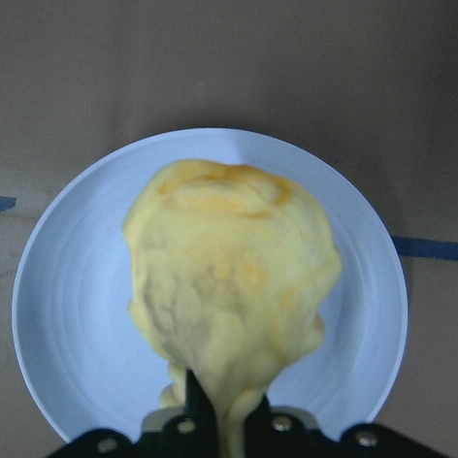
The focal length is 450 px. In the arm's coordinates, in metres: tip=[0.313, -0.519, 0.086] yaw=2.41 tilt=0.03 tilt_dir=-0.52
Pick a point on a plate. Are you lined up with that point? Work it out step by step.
Plate: at (93, 375)
Where the gripper would land: (220, 387)
Offset right in the image ≈ -0.068 m
Offset up in the image ≈ -0.035 m (measured parallel to the ground, though from here the point appears above the landing spot)
Image right, in the arm's axes = (cos(yaw), sin(yaw)) = (cos(2.41), sin(2.41)) = (-0.744, 0.668)
Image up, in the arm's axes = (-sin(yaw), cos(yaw)) = (-0.668, -0.744)
Move = offset right × image right + offset up × image up = -0.068 × (-0.744, 0.668) + (-0.035) × (-0.668, -0.744) = (0.074, -0.019) m
Goal = tip + move = (0.313, -0.519) + (0.074, -0.019) = (0.387, -0.538) m
Length of the move = √(0.074² + (-0.019)²) = 0.076 m
Lined up (within 0.02 m)? 0.076 ≥ 0.02, so no
